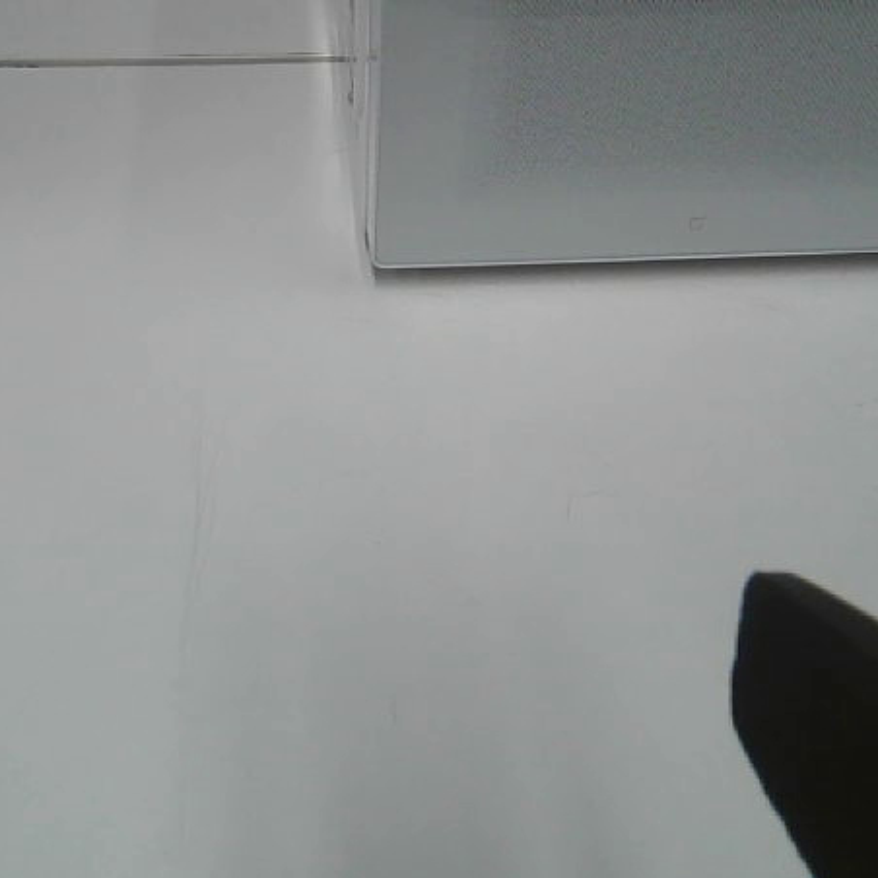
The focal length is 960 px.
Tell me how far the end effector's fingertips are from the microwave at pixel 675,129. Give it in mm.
430
